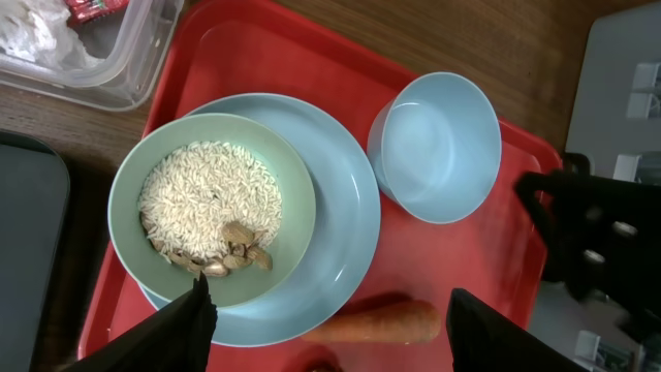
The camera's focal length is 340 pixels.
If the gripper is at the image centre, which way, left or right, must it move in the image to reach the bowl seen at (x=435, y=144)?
right
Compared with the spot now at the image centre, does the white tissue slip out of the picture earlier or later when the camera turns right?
earlier
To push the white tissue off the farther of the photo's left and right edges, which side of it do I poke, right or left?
left
